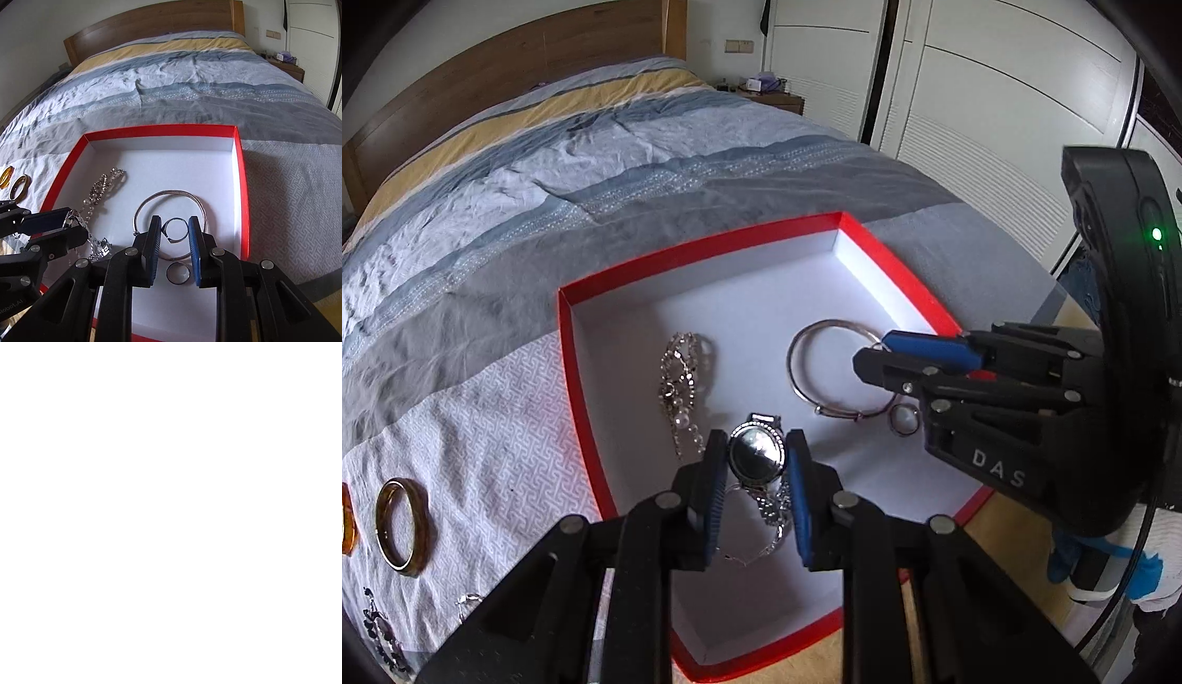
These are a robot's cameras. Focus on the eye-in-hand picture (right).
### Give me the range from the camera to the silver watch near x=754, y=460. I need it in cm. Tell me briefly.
10.7 cm.

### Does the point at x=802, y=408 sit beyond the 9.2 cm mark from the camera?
Yep.

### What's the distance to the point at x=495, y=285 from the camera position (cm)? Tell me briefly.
It's about 21.6 cm away.

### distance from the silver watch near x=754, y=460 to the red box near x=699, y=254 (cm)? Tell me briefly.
About 13.4 cm apart.

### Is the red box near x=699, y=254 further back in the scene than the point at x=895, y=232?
Nope.

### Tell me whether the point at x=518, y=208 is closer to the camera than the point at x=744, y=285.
Nope.

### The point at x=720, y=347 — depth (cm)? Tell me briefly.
About 18.8 cm.

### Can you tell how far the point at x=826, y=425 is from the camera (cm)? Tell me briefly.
Looks like 16.8 cm.

